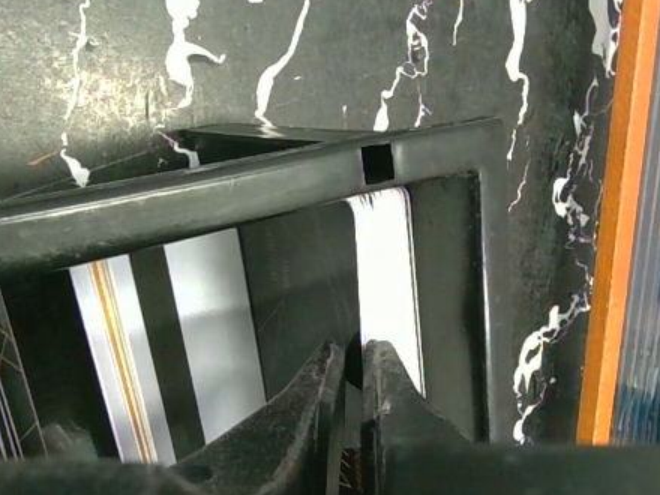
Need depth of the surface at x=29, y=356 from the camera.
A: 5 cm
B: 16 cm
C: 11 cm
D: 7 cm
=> B
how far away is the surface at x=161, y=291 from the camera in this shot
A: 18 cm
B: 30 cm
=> A
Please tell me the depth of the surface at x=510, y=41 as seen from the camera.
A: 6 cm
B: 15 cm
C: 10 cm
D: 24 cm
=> D
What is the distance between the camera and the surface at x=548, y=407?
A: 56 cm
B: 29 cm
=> B
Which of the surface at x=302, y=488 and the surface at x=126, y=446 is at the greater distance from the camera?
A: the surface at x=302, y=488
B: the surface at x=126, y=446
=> B
